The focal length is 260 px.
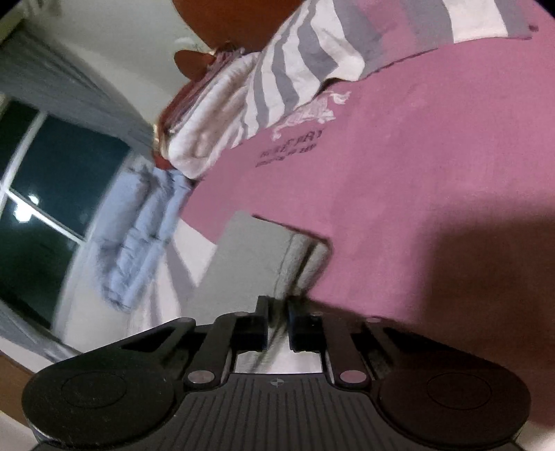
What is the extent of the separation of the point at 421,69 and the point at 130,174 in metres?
0.862

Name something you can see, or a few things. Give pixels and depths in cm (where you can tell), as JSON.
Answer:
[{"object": "pants", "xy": [257, 256]}, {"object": "striped pillow", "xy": [312, 59], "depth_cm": 32.3}]

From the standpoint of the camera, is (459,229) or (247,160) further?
(247,160)

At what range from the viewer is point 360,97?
0.239 metres

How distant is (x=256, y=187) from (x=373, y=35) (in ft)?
0.840

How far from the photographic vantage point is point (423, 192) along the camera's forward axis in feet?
0.411

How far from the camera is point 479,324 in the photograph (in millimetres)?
73

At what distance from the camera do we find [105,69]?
4.167 feet

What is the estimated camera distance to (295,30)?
0.337m

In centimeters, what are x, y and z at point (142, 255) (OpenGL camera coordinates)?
(-47.3, -5.0, -80.7)

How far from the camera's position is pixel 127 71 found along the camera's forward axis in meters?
1.357

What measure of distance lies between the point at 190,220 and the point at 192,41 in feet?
2.897

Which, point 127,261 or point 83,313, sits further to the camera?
point 83,313

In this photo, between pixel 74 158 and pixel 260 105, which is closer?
pixel 260 105

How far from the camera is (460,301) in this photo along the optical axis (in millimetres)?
84

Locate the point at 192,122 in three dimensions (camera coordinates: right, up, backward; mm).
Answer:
(-277, 378, -738)

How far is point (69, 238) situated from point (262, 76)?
5.725 ft

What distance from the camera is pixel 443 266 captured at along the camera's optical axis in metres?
0.098
